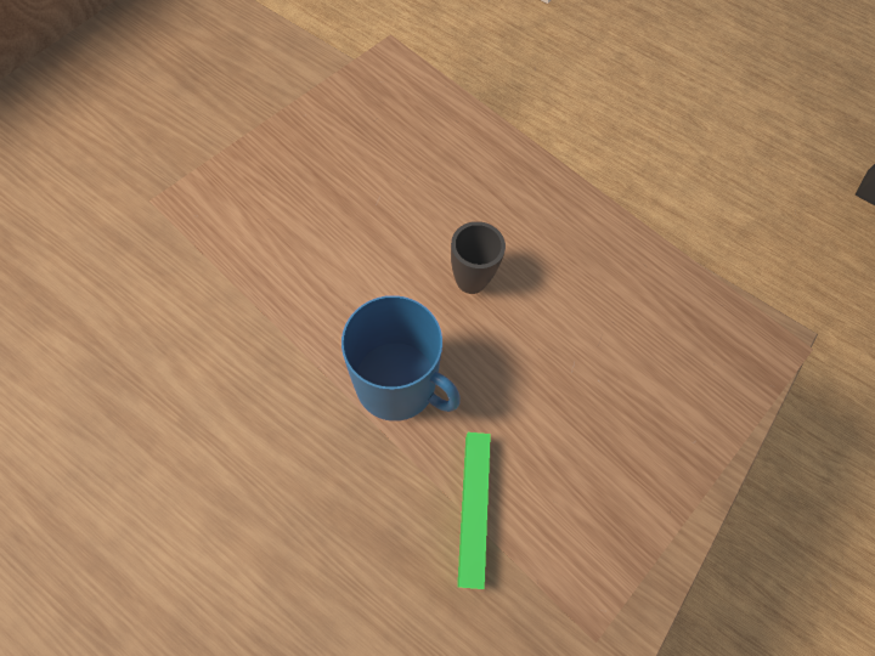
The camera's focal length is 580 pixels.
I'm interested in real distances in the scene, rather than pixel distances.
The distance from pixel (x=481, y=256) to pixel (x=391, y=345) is 13.4 centimetres.
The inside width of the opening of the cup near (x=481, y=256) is 4.5 centimetres.
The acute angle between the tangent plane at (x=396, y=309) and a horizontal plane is 90°.
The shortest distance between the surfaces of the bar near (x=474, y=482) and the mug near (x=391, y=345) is 2.6 centimetres.
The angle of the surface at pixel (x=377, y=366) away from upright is 90°.
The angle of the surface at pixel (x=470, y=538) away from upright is 90°.
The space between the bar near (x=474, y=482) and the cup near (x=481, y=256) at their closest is 14.9 centimetres.
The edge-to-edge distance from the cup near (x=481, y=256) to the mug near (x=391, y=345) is 7.2 centimetres.
